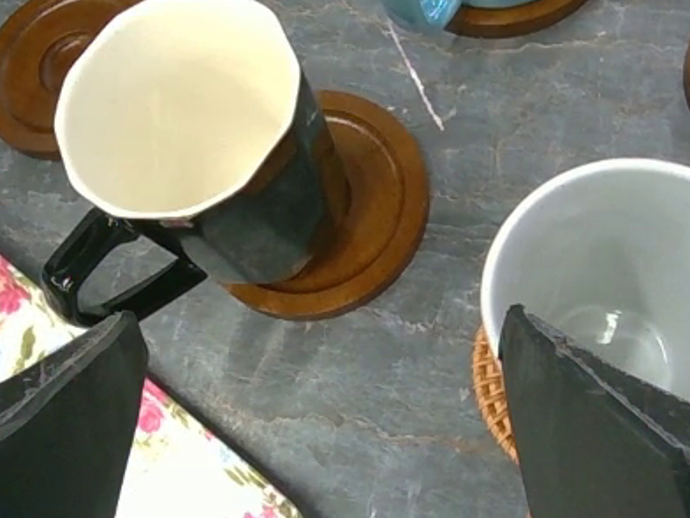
1. Does the brown coaster at (36, 57) fall at a range of less than 0.8 m from the camera?
yes
2. For the log: distance between the black mug at (194, 154) and the spot at pixel (259, 120)?
The distance is about 0.023 m.
3. Check if the white mug at (643, 286) is closer to camera than the black mug at (194, 154).
no
4. Which is at less depth: the spot at pixel (623, 41) or the spot at pixel (506, 504)?
The spot at pixel (506, 504) is in front.
5. Ranking the spot at pixel (342, 358) and the spot at pixel (259, 120) by distance from the camera, which comes out farther?
It would be the spot at pixel (342, 358).
6. The spot at pixel (60, 173) — depth?
The depth is 0.391 m.
